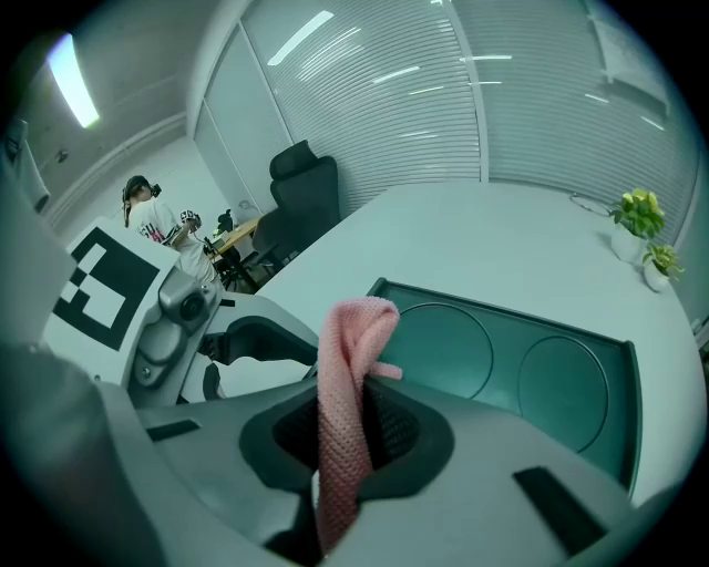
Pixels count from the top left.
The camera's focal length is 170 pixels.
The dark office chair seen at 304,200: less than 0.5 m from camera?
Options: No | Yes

No

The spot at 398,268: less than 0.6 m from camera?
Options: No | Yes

Yes

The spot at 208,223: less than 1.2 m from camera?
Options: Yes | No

No

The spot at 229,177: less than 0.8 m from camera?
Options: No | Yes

No

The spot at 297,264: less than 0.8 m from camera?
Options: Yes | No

Yes

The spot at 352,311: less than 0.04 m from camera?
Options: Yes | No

No

